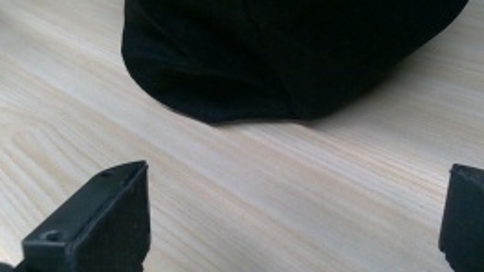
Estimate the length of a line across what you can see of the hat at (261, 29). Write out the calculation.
Actual size ≈ 13.7 cm
Edges: (123, 29), (442, 29)
Apparent size = 442 - 123 = 319 px
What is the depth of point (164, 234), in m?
0.16
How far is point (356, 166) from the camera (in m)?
0.16
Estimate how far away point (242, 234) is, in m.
0.15
